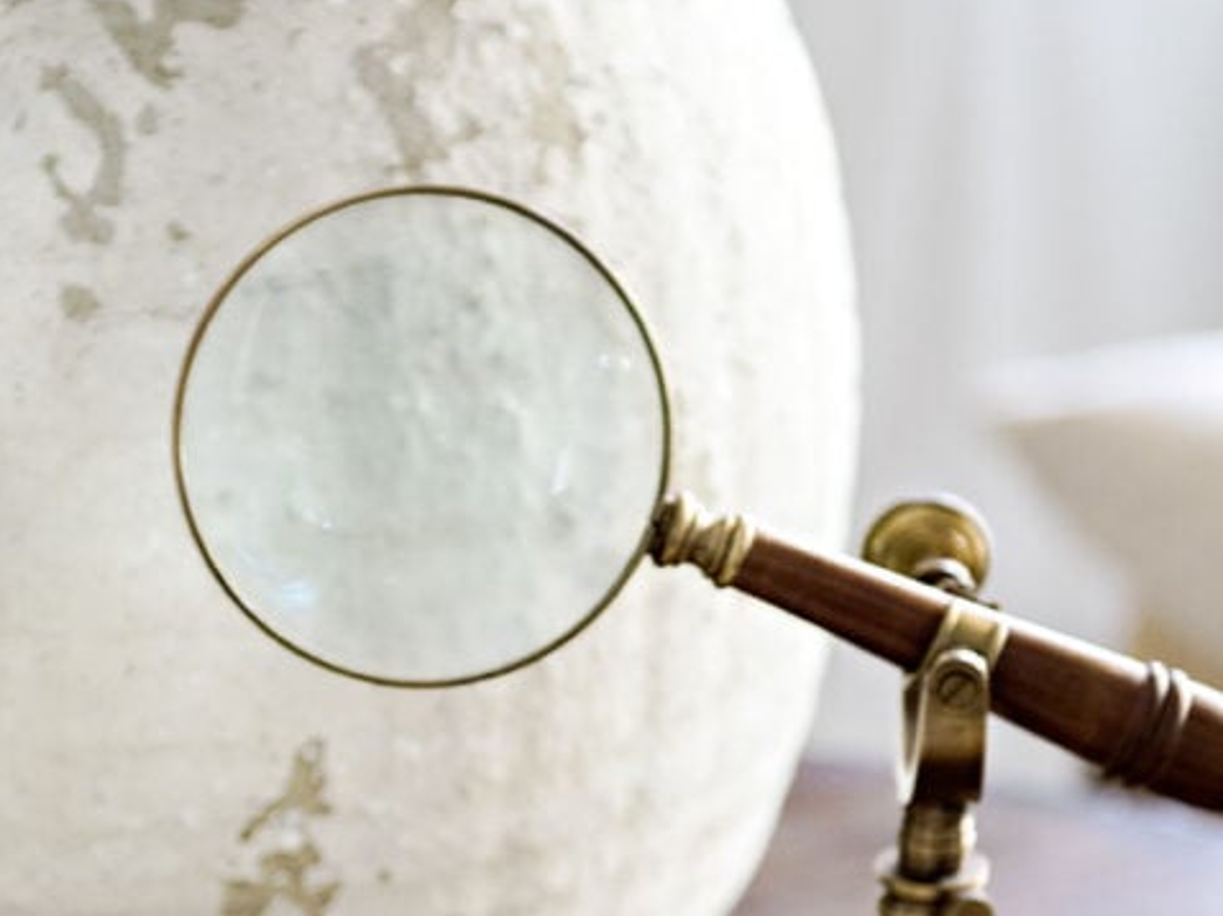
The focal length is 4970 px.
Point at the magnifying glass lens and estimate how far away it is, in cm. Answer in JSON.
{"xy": [420, 436], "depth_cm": 90.3}
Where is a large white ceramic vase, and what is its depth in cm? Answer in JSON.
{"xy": [44, 303], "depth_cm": 95.5}
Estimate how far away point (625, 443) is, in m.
0.90
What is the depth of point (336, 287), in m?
0.90
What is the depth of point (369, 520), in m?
0.90
